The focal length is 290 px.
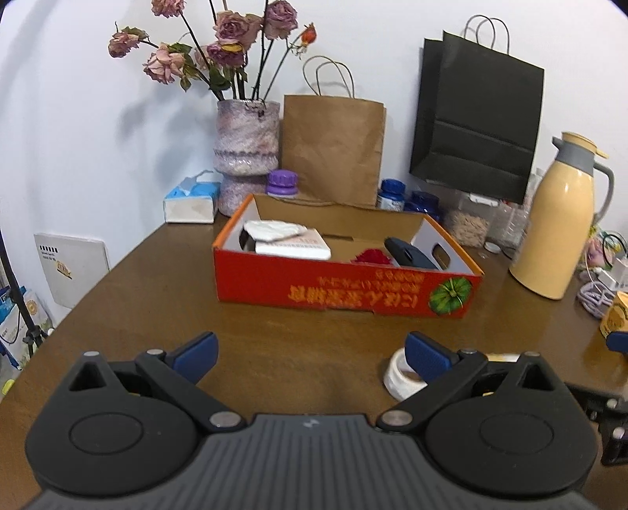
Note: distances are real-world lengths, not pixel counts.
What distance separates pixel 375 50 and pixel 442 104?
0.653ft

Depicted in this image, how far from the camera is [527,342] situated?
1.039ft

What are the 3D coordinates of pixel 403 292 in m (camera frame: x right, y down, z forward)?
(0.107, 0.036, 0.331)

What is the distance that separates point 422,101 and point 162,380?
0.65 m

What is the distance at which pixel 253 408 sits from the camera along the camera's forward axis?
0.22 meters

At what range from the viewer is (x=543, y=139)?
0.55m

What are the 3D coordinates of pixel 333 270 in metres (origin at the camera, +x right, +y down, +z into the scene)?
(0.023, 0.009, 0.314)

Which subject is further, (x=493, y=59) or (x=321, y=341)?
(x=493, y=59)

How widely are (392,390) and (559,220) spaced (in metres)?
0.43

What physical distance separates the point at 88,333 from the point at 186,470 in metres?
0.31

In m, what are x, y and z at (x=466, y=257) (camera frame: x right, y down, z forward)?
(0.213, -0.006, 0.367)

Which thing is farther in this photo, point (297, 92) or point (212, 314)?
point (297, 92)

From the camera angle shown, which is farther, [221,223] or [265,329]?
[221,223]

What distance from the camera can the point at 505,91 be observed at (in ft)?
1.39

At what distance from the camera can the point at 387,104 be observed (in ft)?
1.84

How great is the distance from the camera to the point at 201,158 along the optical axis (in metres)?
0.64

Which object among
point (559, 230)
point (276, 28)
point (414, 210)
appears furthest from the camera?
point (414, 210)

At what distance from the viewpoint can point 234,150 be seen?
50.1 cm

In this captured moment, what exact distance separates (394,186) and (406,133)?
5.21 inches

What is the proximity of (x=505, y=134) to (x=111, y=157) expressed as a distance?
961 millimetres

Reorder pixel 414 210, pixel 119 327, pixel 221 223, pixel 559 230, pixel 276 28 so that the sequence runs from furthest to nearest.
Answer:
pixel 414 210
pixel 221 223
pixel 559 230
pixel 276 28
pixel 119 327

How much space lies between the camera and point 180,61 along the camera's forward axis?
14.37 inches

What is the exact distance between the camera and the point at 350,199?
0.58m
